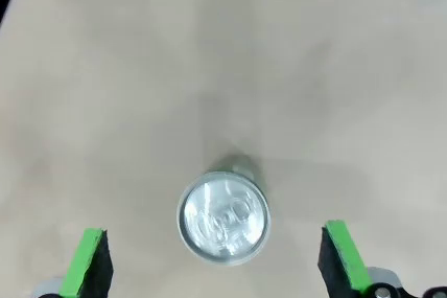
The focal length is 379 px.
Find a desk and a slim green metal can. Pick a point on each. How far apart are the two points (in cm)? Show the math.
Desk: pixel (322, 30), depth ≈ 32.8 cm
Slim green metal can: pixel (223, 219), depth ≈ 20.7 cm
Offset in the image plane ≈ 16.8 cm
Depth offset = 32.8 - 20.7 = 12.1 cm
Distance = sqrt(offset in the image plane^2 + depth offset^2) = sqrt(16.8^2 + 12.1^2) = 20.7 cm
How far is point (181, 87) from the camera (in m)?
0.340
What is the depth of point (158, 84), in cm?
34.2
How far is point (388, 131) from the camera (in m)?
0.323
